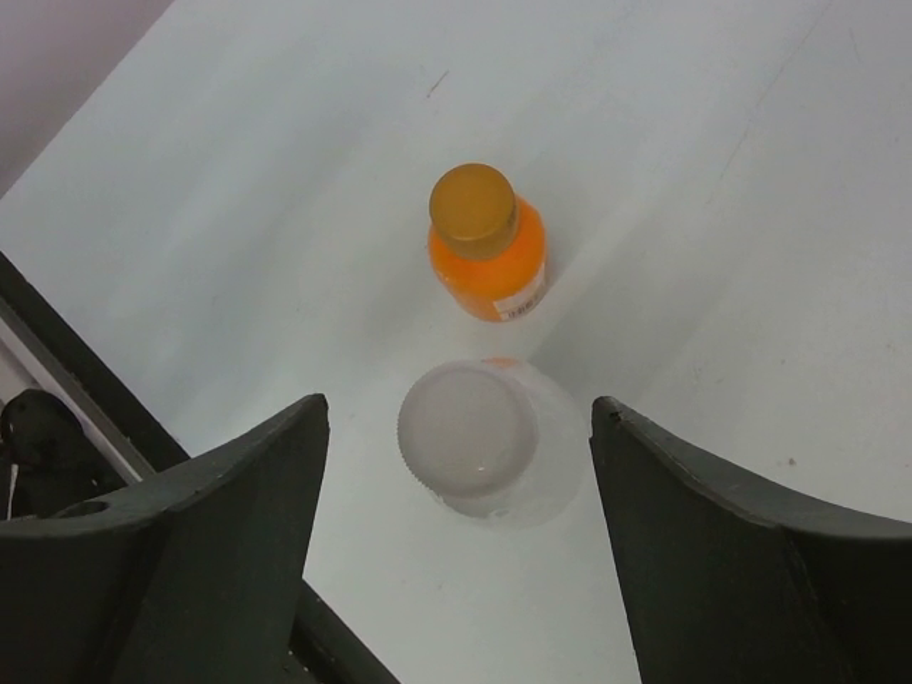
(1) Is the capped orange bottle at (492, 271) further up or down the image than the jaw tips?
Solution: up
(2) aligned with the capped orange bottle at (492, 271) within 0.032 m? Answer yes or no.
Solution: no
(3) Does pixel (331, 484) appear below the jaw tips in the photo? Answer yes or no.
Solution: yes
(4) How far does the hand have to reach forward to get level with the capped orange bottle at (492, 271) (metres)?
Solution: about 0.124 m
